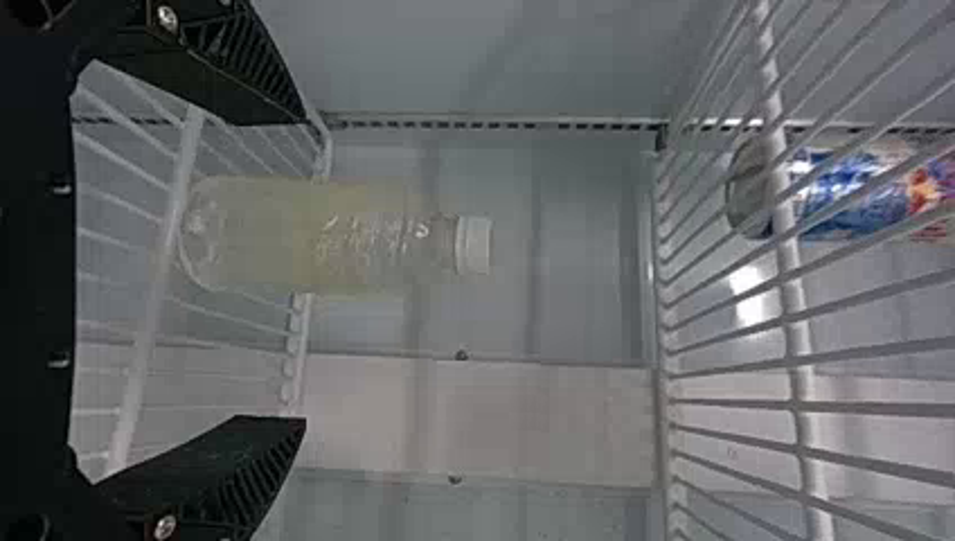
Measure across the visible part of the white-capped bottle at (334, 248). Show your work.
True size ~ 5.4 cm
Edges: (333, 291), (338, 181)
Apparent size = sqrt((338 - 333)**2 + (291 - 181)**2) = 110 px
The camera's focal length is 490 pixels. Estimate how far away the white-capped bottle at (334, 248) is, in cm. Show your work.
Depth = focal length * true size / apparent size = 490 * 5.4 / 110 = 24.1 cm
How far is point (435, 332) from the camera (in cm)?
40.2
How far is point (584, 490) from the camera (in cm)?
36.5
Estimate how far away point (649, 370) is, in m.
0.363
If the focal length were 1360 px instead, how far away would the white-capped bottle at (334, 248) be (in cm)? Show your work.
Depth = focal length * true size / apparent size = 1360 * 5.4 / 110 = 66.8 cm
